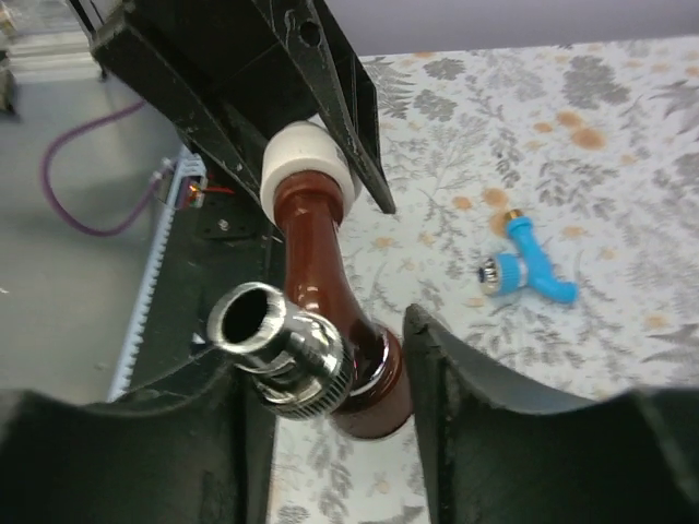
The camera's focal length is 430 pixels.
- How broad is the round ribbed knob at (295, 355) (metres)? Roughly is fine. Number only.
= 0.02
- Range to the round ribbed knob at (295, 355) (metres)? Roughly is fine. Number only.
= 0.09
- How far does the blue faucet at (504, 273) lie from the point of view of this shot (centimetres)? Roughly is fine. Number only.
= 39
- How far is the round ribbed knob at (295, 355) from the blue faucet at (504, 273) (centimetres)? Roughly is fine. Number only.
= 33
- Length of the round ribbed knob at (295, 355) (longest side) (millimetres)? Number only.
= 36
